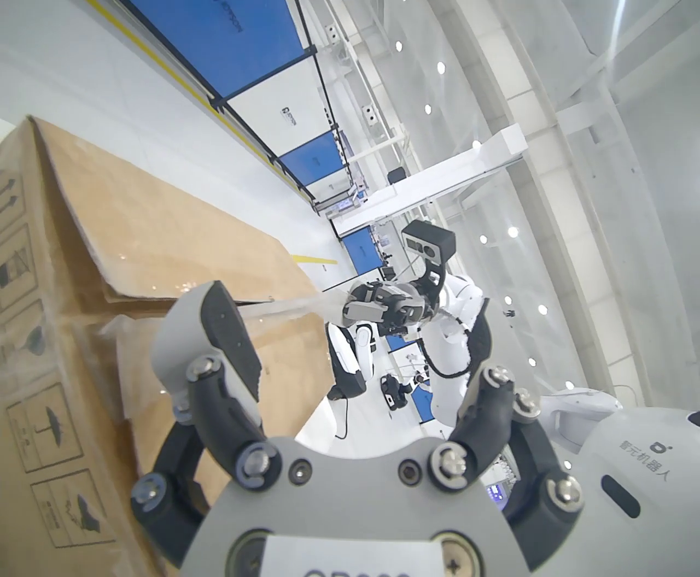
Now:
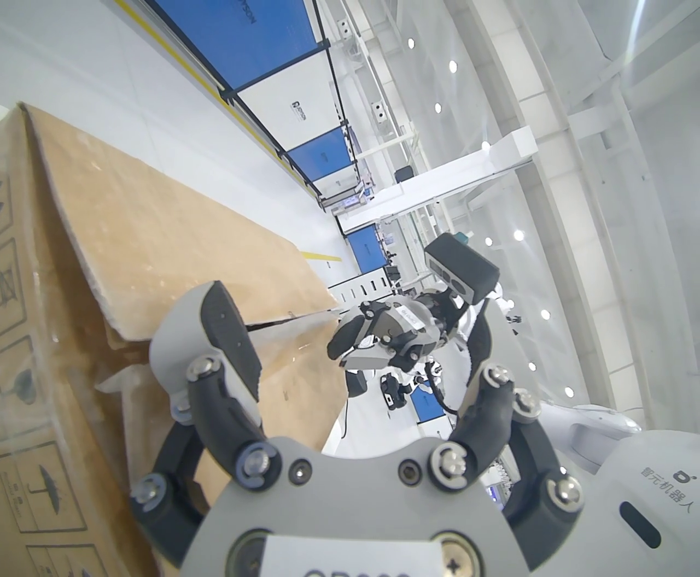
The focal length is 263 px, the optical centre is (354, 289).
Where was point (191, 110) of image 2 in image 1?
[182, 119]
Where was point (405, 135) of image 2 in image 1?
[396, 137]
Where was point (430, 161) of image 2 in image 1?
[421, 162]
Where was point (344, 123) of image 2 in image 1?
[335, 127]
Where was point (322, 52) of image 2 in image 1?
[310, 58]
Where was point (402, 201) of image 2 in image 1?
[396, 202]
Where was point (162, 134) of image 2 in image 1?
[154, 143]
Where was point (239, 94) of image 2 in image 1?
[229, 102]
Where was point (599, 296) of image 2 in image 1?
[594, 289]
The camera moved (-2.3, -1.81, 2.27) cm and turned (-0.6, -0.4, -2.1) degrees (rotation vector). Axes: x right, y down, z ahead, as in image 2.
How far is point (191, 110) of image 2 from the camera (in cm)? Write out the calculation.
In image 1: (182, 119)
Lens distortion: too large to triangulate
Depth by eye ≈ 172.7 cm
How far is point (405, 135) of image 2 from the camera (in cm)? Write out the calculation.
In image 1: (396, 137)
Lens distortion: small
Corrected for the turn = (396, 137) rotated by (0.6, 0.4, 2.1) degrees = (404, 135)
Parallax in x = 404 − 405 = -1 px, too small to triangulate
Depth by eye ≈ 579.0 cm
